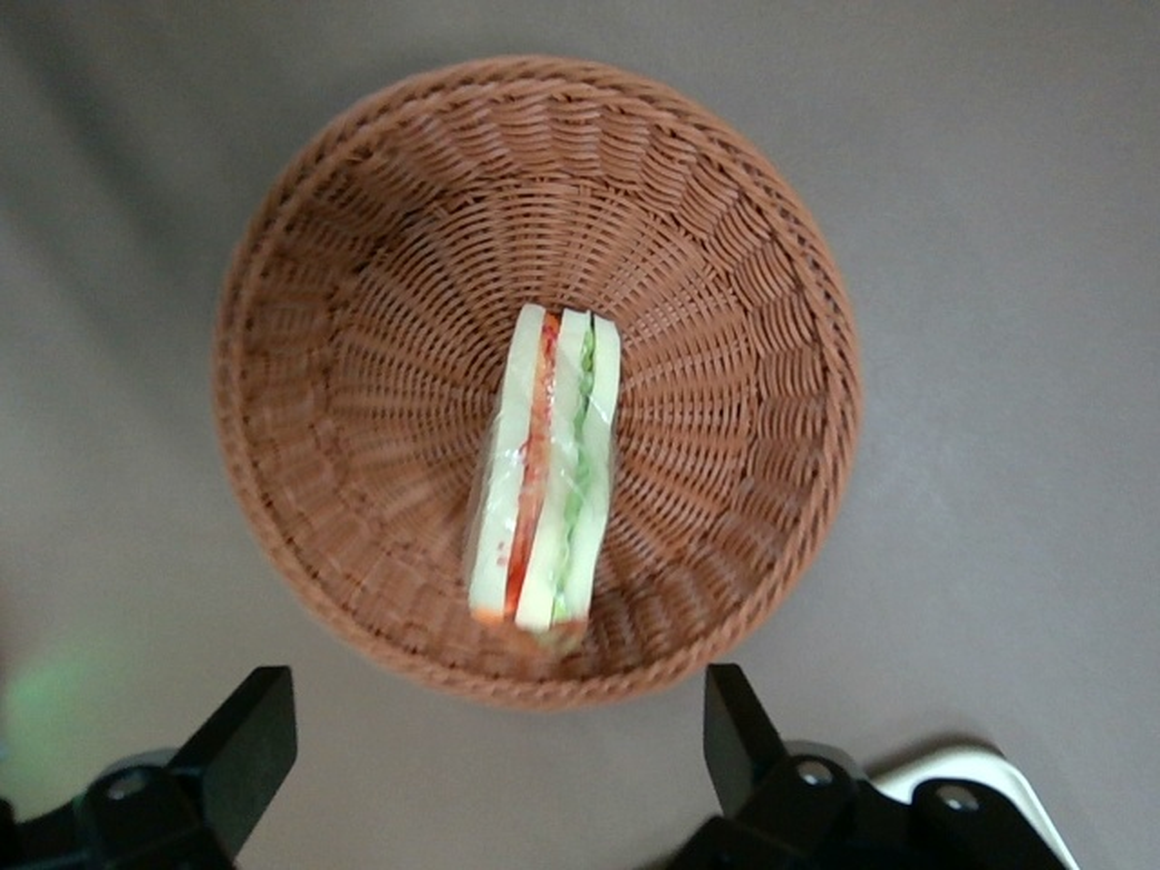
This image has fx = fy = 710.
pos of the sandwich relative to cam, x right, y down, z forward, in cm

(-1.5, 1.7, 27.5)

